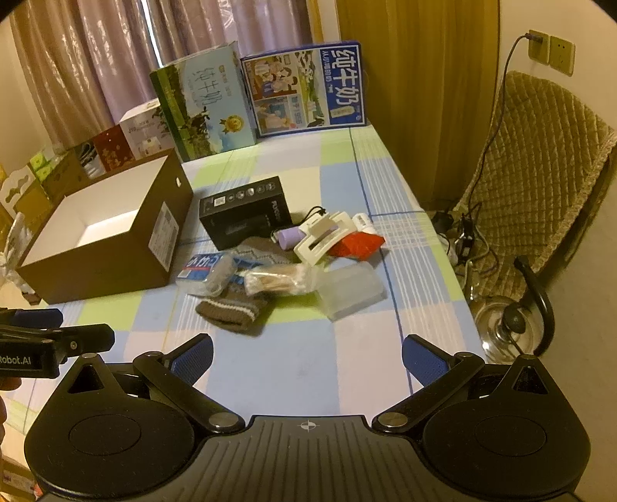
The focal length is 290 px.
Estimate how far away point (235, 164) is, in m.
0.64
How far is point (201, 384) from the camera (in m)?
0.30
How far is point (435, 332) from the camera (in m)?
0.31
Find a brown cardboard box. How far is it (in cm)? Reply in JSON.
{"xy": [110, 238], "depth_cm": 32.9}
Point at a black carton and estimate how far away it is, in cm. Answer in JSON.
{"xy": [234, 215], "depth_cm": 40.2}
